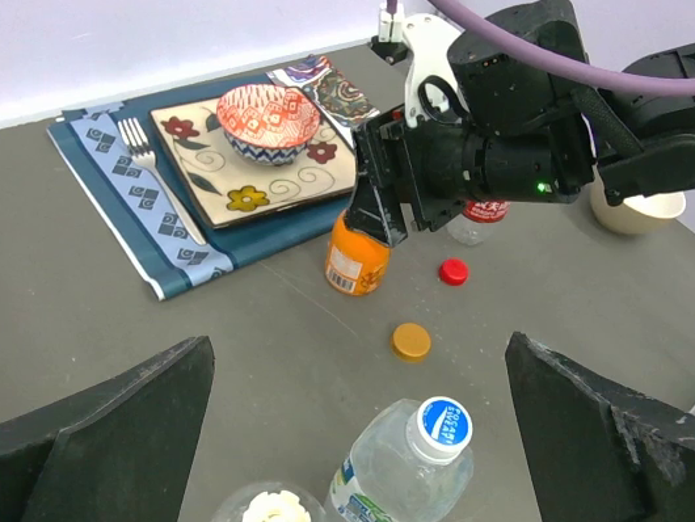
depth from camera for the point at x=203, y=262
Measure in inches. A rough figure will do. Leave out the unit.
20
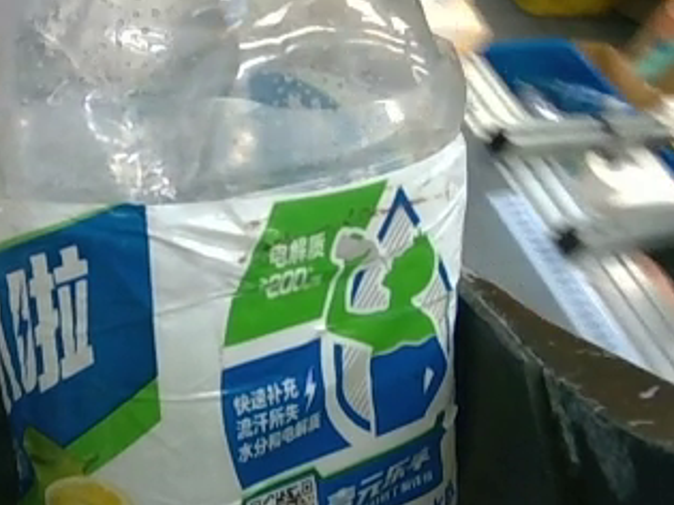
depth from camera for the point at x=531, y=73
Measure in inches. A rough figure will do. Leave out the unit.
69
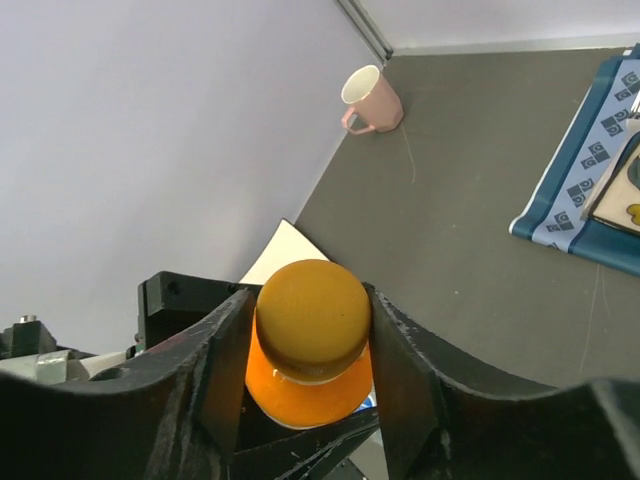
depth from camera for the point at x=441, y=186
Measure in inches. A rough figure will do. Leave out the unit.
26
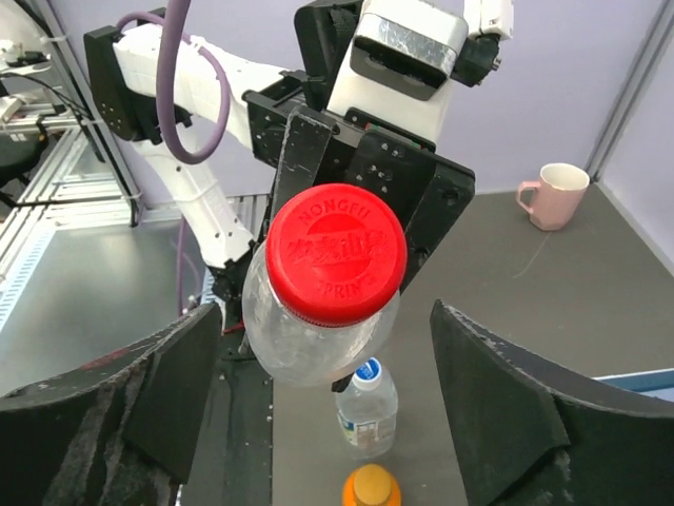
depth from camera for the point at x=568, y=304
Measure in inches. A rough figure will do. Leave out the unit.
27
